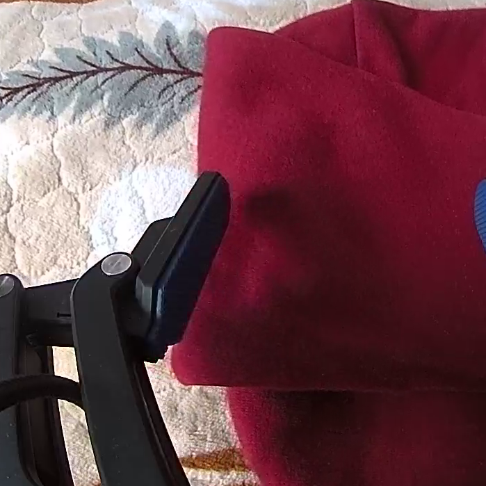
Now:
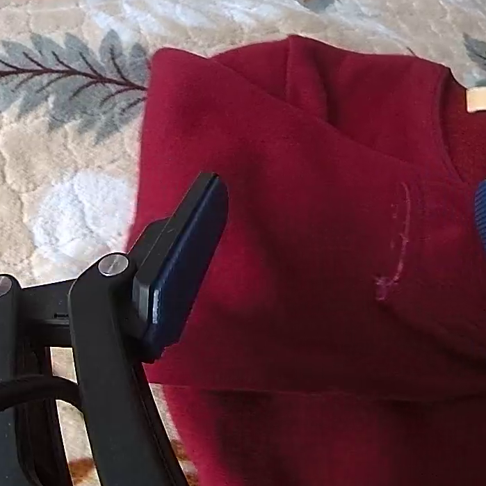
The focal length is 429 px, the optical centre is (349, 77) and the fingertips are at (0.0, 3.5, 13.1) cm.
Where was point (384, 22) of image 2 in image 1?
out of view
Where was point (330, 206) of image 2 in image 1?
[413, 174]
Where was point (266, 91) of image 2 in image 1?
[334, 59]
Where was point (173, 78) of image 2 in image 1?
[227, 58]
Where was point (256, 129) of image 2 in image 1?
[322, 100]
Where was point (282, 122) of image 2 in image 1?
[352, 90]
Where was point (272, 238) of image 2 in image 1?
[341, 214]
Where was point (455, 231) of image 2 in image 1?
out of view
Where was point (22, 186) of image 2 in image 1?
[78, 187]
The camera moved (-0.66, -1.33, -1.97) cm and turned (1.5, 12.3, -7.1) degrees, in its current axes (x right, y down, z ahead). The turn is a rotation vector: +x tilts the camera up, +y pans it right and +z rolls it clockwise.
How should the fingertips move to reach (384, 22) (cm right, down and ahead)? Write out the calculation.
Same point in image 1: out of view, so can't triangulate
Depth by eye: about 34.3 cm
Right of the camera = (x - centre x) * depth / focal length = (384 - 349) * 34.3 / 429 = 2.8 cm
Down from the camera = (y - centre y) * depth / focal length = (22 - 77) * 34.3 / 429 = -4.4 cm
From the fingertips = (right, down, depth) - fingertips = (2.8, -4.4, 34.3) - (0.0, 3.5, 13.1) = (2.8, -7.9, 21.2) cm
Between the fingers? no
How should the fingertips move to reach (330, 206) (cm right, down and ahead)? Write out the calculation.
Same point in image 1: (413, 174)
Lens distortion: too large to triangulate
Depth by eye: about 18.0 cm
Right of the camera: about -0.8 cm
Down from the camera: about 5.6 cm
From the fingertips = (right, down, depth) - fingertips = (-0.8, 5.6, 18.0) - (0.0, 3.5, 13.1) = (-0.8, 2.1, 4.9) cm
Between the fingers? no
